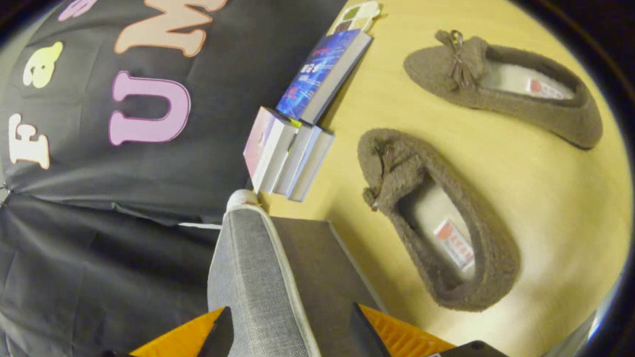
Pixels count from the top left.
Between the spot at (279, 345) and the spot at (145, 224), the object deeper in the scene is the spot at (145, 224).
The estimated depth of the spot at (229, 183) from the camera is 913 millimetres.
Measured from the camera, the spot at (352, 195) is 369 millimetres away.
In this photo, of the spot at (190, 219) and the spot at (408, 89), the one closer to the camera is the spot at (408, 89).
